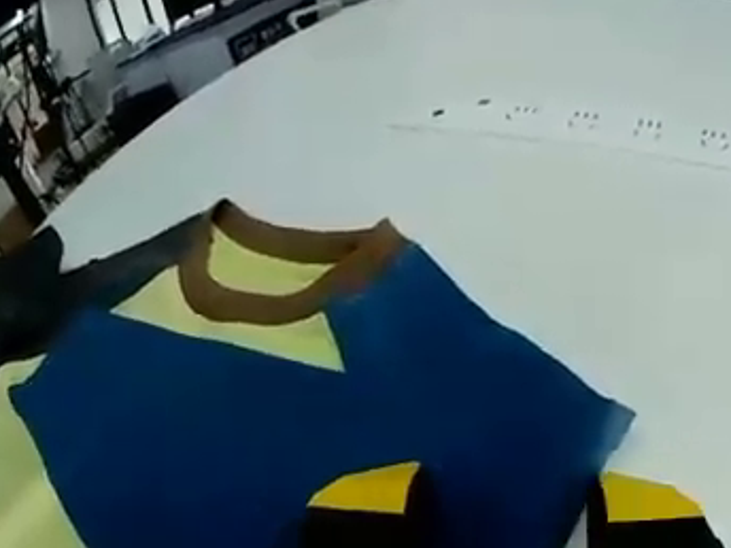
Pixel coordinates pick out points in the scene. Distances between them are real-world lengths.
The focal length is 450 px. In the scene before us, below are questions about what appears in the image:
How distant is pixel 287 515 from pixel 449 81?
329 millimetres

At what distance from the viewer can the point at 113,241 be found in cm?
32.7

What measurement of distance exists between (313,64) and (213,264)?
0.367 metres

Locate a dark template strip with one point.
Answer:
(47, 292)

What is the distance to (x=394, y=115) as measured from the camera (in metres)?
0.318

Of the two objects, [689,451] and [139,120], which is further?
[139,120]

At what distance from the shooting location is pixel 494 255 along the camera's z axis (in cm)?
18.3

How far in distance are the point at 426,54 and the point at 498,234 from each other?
307 millimetres

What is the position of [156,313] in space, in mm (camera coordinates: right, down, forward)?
(-115, 20, 223)

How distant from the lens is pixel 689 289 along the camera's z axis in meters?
0.136

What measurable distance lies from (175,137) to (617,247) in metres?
0.474

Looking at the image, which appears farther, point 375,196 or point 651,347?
point 375,196

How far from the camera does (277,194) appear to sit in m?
0.281

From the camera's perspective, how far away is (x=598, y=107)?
9.91 inches

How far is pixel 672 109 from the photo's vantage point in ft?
0.750

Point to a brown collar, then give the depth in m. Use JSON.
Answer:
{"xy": [285, 249], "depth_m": 0.223}

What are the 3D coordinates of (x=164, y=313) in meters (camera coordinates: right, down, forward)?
(-0.108, 0.020, 0.220)

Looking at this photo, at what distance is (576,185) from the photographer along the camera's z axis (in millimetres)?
200
